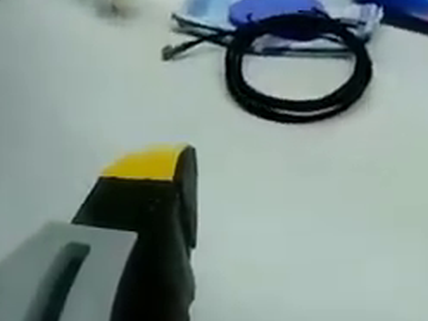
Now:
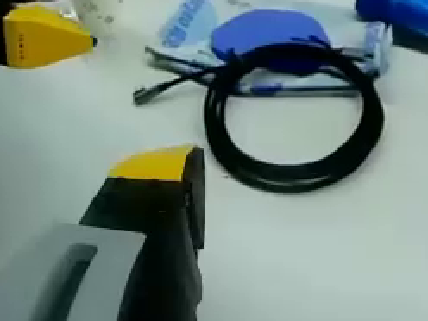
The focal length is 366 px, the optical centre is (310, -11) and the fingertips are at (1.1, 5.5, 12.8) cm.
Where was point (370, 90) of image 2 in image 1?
[362, 51]
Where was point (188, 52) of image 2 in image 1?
[209, 20]
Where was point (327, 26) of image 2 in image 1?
[327, 4]
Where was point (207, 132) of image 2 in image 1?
[227, 75]
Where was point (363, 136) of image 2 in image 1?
[355, 83]
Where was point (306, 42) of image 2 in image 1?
[309, 13]
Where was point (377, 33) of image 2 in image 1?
[369, 11]
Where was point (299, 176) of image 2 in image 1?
[300, 109]
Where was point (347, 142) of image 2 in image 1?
[342, 87]
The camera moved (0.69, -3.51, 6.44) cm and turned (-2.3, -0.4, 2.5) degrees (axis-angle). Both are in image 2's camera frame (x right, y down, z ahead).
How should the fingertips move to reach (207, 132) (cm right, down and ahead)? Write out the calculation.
In image 1: (227, 75)
Lens distortion: too large to triangulate
Depth by eye ≈ 23.1 cm
Right of the camera ≈ -7.1 cm
Down from the camera ≈ 9.8 cm
From the fingertips = (right, down, depth) − fingertips = (-7.1, 9.8, 23.1) − (1.1, 5.5, 12.8) = (-8.2, 4.3, 10.3) cm
Between the fingers? no
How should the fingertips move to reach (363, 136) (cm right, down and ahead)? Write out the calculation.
In image 1: (355, 83)
Lens distortion: too large to triangulate
Depth by eye ≈ 22.5 cm
Right of the camera ≈ 3.4 cm
Down from the camera ≈ 9.7 cm
From the fingertips = (right, down, depth) − fingertips = (3.4, 9.7, 22.5) − (1.1, 5.5, 12.8) = (2.3, 4.2, 9.7) cm
Between the fingers? no
